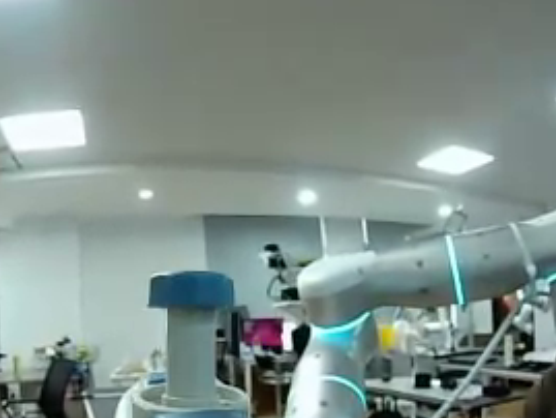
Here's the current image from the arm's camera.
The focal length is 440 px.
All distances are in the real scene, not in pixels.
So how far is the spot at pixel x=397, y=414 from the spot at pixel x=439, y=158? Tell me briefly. Looks like 2.55 metres.
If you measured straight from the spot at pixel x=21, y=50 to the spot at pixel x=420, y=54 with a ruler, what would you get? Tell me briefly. Around 2.21 metres.
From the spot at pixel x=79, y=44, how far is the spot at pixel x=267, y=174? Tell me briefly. Around 2.52 metres, point to point.
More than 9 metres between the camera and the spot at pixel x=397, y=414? no
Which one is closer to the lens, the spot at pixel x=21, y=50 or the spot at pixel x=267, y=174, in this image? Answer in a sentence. It's the spot at pixel x=21, y=50.
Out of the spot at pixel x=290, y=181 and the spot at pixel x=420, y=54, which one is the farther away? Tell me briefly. Probably the spot at pixel x=290, y=181.
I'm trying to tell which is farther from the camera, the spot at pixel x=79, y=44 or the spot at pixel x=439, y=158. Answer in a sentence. That would be the spot at pixel x=439, y=158.
